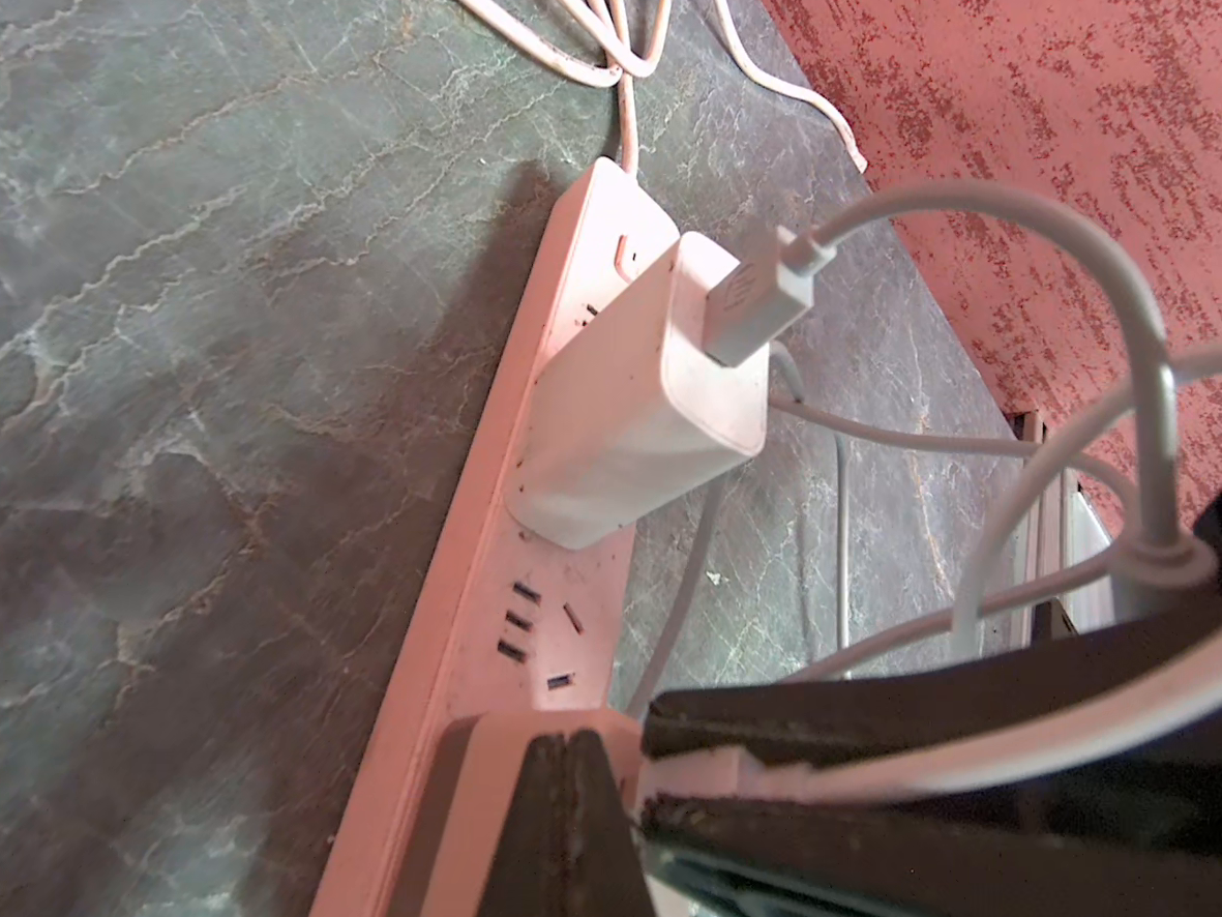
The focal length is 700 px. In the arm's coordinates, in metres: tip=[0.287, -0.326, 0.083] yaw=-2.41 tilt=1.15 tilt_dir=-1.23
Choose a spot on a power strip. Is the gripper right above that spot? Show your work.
Power strip: at (513, 633)
Spot straight below the gripper: (405, 779)
Offset right in the image ~ 0.023 m
Offset up in the image ~ 0.027 m
Image right, in the arm's axes = (cos(yaw), sin(yaw)) = (cos(-2.41), sin(-2.41)) = (-0.744, -0.668)
Image up, in the arm's axes = (-sin(yaw), cos(yaw)) = (0.668, -0.744)
Move = offset right * image right + offset up * image up = 0.023 * (-0.744, -0.668) + 0.027 * (0.668, -0.744) = (0.001, -0.035) m
Goal = tip + move = (0.287, -0.326) + (0.001, -0.035) = (0.288, -0.361) m
Distance to move = sqrt(0.001**2 + (-0.035)**2) = 0.035 m
Lined up (within 0.02 m)? 0.035 >= 0.02, so no
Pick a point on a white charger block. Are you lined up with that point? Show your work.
White charger block: at (645, 414)
Spot straight below the gripper: (405, 779)
Offset right in the image ~ 0.014 m
Offset up in the image ~ 0.053 m
Image right, in the arm's axes = (cos(yaw), sin(yaw)) = (cos(-2.41), sin(-2.41)) = (-0.744, -0.668)
Image up, in the arm's axes = (-sin(yaw), cos(yaw)) = (0.668, -0.744)
Move = offset right * image right + offset up * image up = 0.014 * (-0.744, -0.668) + 0.053 * (0.668, -0.744) = (0.025, -0.049) m
Goal = tip + move = (0.287, -0.326) + (0.025, -0.049) = (0.312, -0.375) m
Distance to move = sqrt(0.025**2 + (-0.049)**2) = 0.055 m
Lined up (within 0.02 m)? 0.055 >= 0.02, so no
